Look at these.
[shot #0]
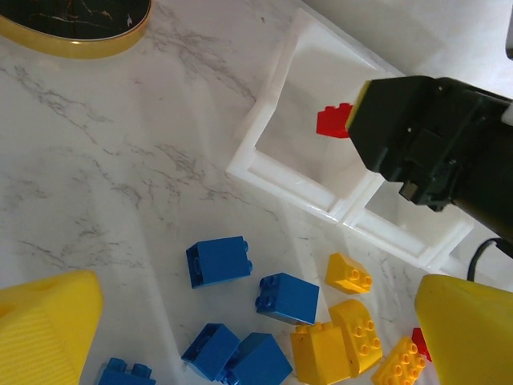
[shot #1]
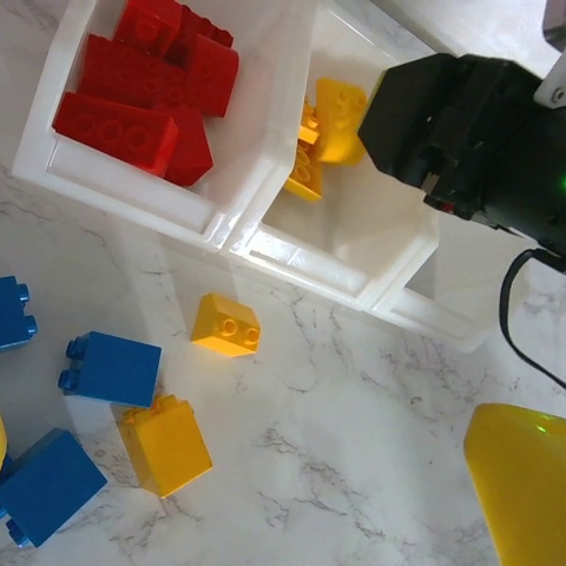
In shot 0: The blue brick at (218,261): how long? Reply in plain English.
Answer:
The object referred to as the blue brick at (218,261) is roughly 4.7 cm long.
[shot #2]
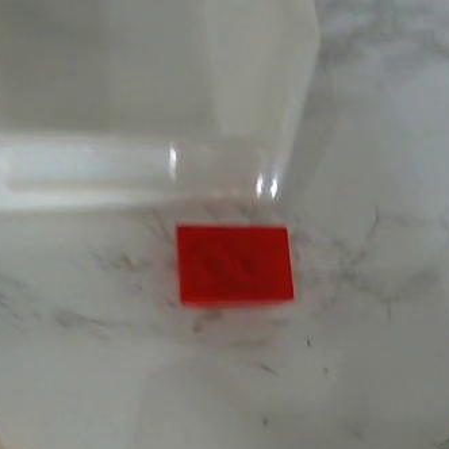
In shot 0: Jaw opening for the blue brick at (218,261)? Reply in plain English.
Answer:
The blue brick at (218,261) is roughly 3.2 cm across.
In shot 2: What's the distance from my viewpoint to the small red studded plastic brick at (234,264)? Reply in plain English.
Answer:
The distance from the camera to the small red studded plastic brick at (234,264) comes out to 21.3 cm.
